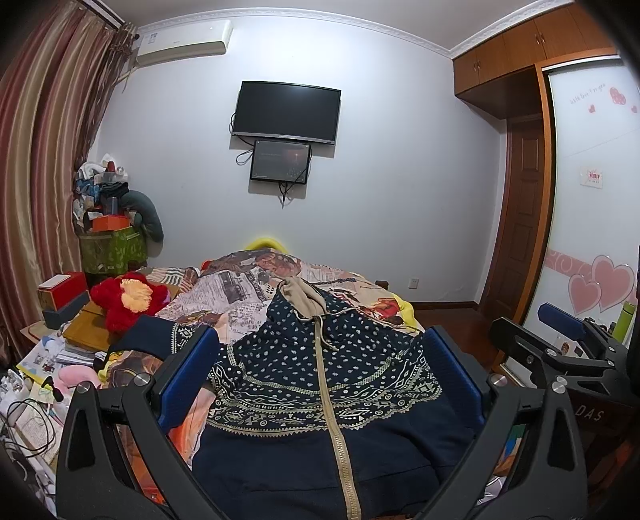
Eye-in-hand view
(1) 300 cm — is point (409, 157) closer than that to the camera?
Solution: Yes.
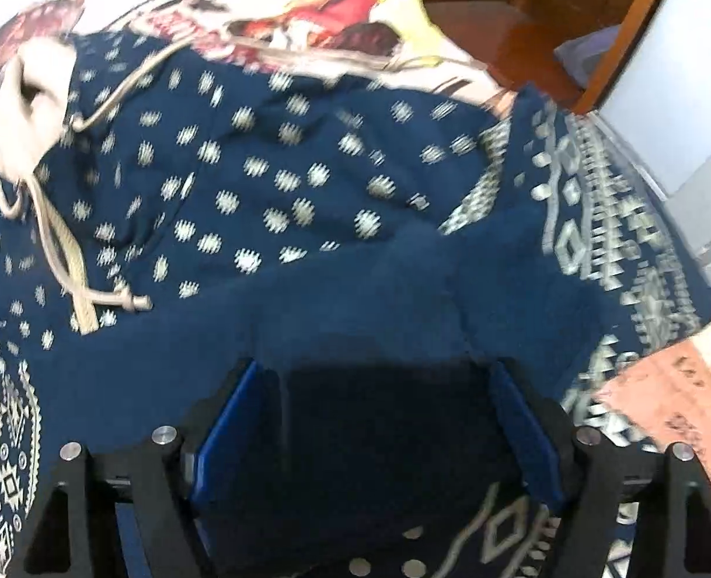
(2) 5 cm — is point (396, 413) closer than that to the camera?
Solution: No.
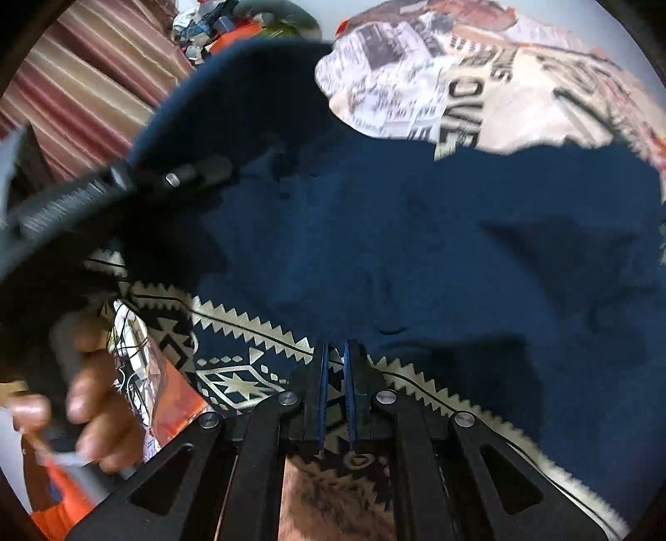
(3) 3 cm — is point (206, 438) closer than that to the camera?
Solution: No.
